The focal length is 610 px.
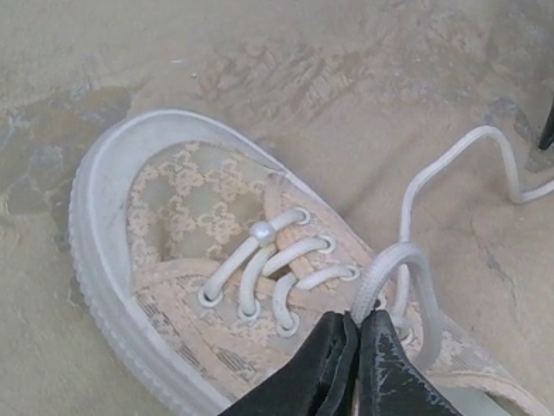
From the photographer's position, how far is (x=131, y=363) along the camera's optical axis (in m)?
0.241

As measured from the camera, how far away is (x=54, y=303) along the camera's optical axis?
270 mm

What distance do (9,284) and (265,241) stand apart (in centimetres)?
11.6

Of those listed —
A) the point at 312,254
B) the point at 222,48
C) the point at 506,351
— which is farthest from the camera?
the point at 222,48

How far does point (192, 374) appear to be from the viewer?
0.215 meters

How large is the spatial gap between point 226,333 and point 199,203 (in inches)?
2.38

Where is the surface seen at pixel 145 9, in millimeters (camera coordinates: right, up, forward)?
(-69, 108, 351)

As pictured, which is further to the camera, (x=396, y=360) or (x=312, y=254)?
(x=312, y=254)

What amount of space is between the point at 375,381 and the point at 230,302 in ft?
0.429

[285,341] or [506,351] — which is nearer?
[285,341]

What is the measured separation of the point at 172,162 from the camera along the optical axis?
0.819 feet

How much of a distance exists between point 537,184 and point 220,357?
20.5cm

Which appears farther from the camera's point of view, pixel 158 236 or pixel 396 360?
pixel 158 236

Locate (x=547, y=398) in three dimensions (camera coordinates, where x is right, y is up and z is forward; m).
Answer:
(0.125, -0.089, 0.262)

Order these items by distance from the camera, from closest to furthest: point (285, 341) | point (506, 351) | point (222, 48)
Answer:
point (285, 341)
point (506, 351)
point (222, 48)

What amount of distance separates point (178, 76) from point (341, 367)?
0.837ft

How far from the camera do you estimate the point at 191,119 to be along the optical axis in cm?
25.9

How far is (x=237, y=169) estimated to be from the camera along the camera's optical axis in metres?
0.252

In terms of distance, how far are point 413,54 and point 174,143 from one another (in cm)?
17.2

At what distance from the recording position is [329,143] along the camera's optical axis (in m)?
0.320

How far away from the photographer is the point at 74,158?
303 millimetres

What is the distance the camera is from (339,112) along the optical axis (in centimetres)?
33.0

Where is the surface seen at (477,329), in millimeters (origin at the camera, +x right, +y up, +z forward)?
(95, -58, 276)
